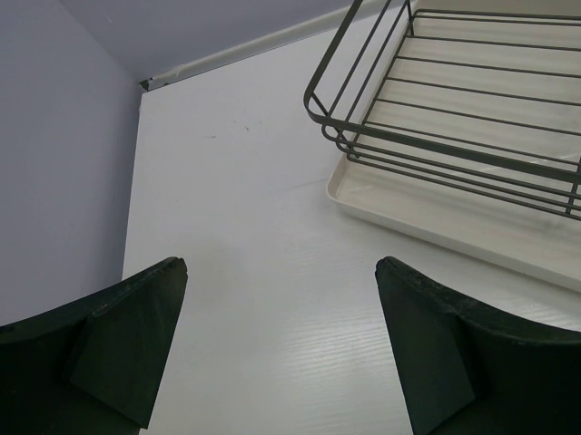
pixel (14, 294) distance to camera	13.7 in
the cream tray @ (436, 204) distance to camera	13.2 in
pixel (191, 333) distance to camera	15.2 in
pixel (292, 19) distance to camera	21.0 in
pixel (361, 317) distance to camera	13.3 in
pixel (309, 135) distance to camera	17.3 in
